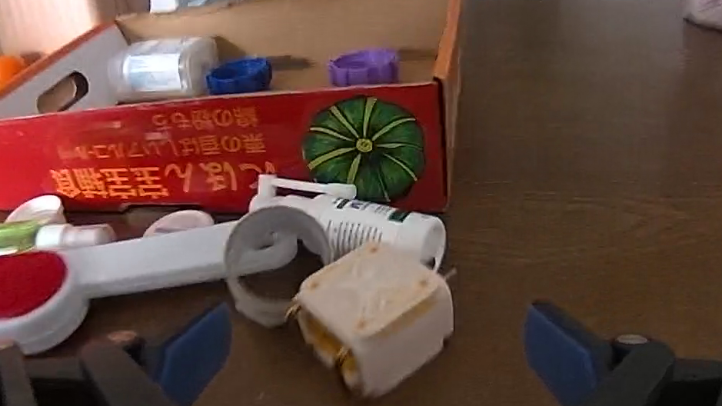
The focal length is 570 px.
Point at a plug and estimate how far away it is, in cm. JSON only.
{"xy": [377, 322], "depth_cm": 18.3}
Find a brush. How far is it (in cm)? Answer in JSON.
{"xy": [68, 284], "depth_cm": 23.0}
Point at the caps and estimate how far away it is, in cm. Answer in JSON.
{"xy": [237, 78], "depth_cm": 43.8}
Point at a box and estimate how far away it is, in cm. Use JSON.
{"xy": [199, 164], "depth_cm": 28.9}
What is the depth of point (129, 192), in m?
0.31
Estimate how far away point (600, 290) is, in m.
0.22
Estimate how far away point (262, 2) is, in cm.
47.0
